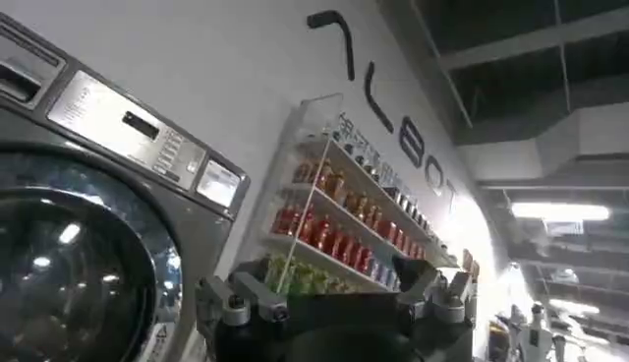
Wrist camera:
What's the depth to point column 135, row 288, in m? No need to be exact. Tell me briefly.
In camera coordinates, point column 135, row 288 has a depth of 0.70 m.
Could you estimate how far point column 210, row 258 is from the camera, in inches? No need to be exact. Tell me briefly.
In this image, the depth of point column 210, row 258 is roughly 32 in.
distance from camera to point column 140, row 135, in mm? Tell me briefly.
Measured from the camera, point column 140, row 135 is 669 mm away.
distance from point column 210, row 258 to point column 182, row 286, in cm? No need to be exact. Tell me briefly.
The straight-line distance between point column 210, row 258 and point column 182, row 286 is 9 cm.
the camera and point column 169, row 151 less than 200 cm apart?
Yes
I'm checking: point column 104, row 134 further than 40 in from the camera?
No
